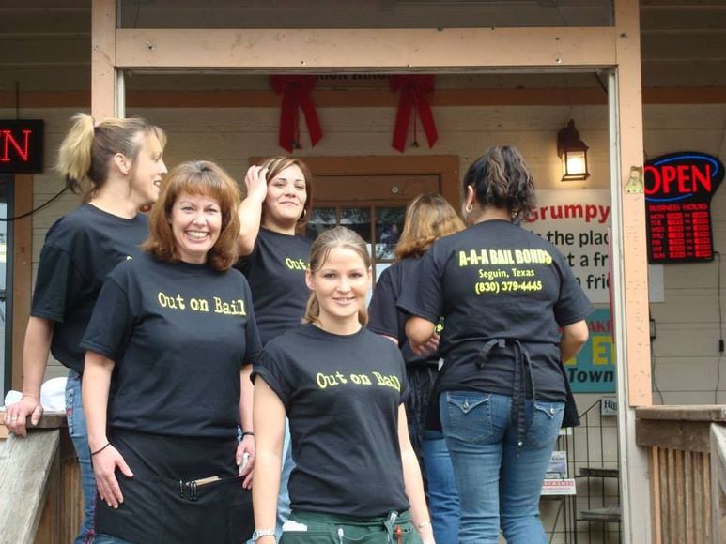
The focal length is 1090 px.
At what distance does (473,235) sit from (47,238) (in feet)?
4.56

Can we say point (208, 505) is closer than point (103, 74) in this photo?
Yes

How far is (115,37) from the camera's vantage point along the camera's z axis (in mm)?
4707

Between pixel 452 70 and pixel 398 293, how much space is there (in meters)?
1.21

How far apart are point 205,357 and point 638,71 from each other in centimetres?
270

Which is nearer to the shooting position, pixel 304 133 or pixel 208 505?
pixel 208 505

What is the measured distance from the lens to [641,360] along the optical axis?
4688 millimetres

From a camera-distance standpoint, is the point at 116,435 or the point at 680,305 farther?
the point at 680,305

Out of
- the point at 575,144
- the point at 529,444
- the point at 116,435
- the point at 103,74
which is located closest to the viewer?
the point at 116,435

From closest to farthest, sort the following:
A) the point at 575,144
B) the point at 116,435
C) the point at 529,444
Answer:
the point at 116,435
the point at 529,444
the point at 575,144

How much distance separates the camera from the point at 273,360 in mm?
2967

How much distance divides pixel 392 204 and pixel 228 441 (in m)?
4.19

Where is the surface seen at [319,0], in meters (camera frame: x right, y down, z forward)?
(-0.20, -1.25, 5.02)

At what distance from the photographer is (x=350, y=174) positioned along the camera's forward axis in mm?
7086

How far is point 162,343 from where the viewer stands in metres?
2.96

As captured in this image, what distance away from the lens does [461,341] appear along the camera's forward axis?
3.63m

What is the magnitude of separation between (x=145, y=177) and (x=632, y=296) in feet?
7.54

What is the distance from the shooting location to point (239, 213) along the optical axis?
3.50 m

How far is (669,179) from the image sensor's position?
7094mm

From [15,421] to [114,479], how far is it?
2.40ft

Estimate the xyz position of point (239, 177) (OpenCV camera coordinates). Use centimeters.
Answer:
(-80, -61, 704)

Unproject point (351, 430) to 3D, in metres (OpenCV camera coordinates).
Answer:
(-0.03, 0.43, 2.91)

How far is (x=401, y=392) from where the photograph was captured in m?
3.09
